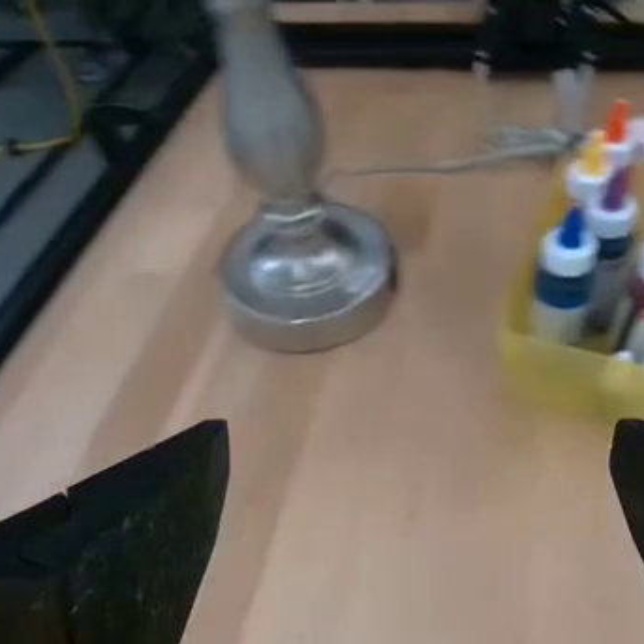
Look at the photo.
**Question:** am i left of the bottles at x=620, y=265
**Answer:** Yes.

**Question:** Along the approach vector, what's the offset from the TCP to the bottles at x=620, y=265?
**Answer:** About 262 mm.

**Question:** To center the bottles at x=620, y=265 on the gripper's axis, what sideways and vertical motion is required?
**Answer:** Right 138 mm, then down 24 mm.

